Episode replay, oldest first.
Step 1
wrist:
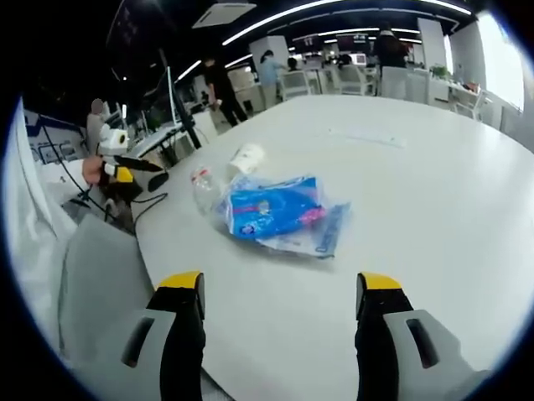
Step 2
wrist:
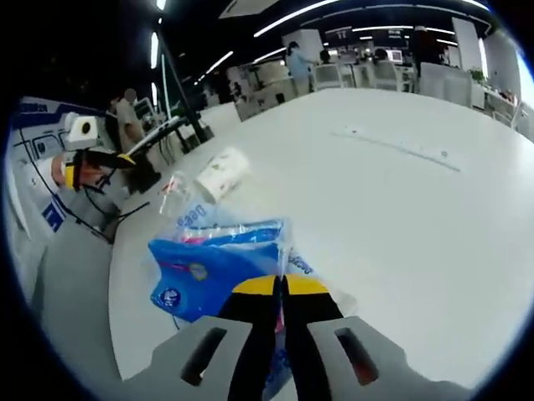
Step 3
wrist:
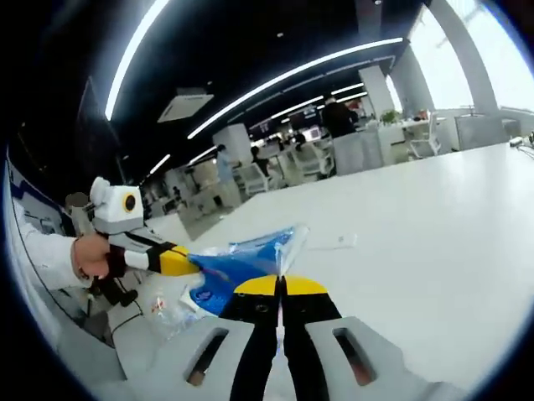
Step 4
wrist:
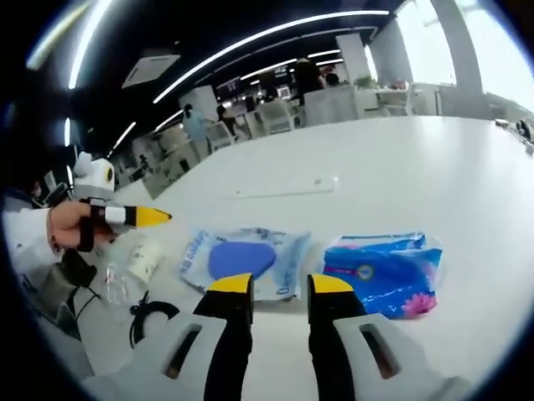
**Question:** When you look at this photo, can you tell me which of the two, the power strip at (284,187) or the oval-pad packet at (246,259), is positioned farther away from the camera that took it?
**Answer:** the power strip

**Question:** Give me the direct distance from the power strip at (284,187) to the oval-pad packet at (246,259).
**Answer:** about 20.8 cm

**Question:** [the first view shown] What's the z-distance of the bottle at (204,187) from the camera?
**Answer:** about 35.7 cm

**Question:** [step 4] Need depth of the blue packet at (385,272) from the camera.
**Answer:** about 14.0 cm

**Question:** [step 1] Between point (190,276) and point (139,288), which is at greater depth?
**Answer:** point (139,288)

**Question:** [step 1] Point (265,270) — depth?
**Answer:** about 22.7 cm

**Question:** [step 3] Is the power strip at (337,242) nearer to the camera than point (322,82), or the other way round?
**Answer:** the power strip at (337,242)

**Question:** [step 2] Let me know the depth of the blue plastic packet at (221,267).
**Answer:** about 13.9 cm

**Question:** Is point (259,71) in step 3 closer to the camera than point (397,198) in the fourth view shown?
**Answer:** no

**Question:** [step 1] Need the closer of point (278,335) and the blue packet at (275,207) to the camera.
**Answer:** point (278,335)

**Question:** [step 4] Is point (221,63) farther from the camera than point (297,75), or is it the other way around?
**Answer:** point (221,63)

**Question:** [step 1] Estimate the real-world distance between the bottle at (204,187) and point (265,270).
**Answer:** about 21.8 cm

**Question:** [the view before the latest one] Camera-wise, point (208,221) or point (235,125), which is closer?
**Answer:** point (208,221)

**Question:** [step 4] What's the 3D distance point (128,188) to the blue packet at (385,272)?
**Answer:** about 231.3 cm

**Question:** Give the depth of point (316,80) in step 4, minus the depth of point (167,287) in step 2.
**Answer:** 181.4 cm

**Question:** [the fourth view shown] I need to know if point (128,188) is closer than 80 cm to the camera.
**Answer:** no

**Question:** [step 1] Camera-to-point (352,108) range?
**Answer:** about 63.3 cm

